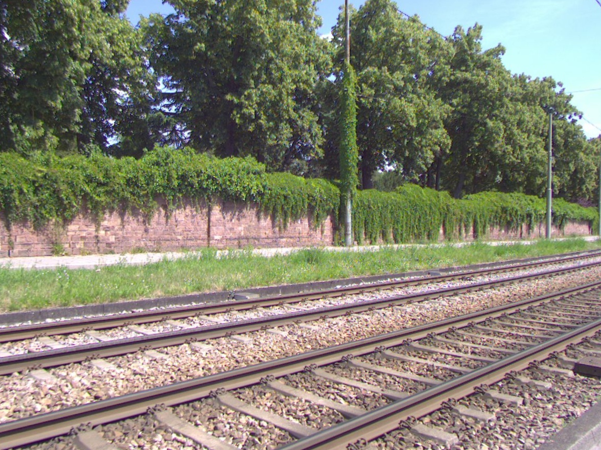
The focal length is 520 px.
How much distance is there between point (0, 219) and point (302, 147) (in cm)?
2318

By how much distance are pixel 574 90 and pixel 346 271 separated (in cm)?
5678

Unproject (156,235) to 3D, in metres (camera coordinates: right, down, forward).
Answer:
(-5.02, 0.37, 17.67)

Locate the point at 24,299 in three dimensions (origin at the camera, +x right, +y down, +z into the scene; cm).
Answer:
(-409, 108, 729)

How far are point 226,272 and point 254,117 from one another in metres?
14.5

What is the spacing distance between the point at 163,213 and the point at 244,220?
151 inches

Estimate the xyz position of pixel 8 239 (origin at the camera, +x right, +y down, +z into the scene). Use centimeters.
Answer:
(-833, 40, 1392)

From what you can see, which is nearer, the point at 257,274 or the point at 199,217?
the point at 257,274

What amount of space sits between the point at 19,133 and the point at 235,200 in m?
8.14

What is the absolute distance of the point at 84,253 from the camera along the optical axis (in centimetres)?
1556

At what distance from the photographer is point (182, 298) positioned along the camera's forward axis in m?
8.90

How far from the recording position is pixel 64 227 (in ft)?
49.8

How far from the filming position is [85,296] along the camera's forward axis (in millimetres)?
7871

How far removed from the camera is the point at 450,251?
19.9 meters

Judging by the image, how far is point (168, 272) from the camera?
10738 mm

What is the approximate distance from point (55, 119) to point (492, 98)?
3250 cm

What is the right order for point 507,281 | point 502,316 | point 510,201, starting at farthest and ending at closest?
point 510,201, point 507,281, point 502,316

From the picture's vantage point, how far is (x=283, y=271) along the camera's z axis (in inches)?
449

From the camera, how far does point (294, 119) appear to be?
1236 inches

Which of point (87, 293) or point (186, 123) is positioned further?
point (186, 123)

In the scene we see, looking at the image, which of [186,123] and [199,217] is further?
[186,123]

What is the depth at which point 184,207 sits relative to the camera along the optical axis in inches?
729

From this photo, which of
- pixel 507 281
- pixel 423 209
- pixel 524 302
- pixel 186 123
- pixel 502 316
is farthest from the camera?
pixel 423 209
